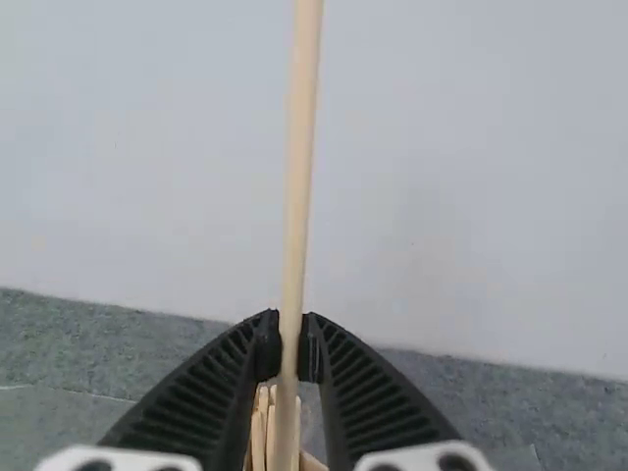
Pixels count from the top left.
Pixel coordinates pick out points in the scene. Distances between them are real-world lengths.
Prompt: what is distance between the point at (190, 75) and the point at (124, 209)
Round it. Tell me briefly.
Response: Looks like 0.16 m.

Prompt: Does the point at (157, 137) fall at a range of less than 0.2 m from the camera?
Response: No.

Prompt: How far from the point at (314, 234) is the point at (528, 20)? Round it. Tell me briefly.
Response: Roughly 0.24 m.

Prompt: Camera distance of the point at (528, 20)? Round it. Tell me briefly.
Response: Roughly 0.29 m from the viewpoint.

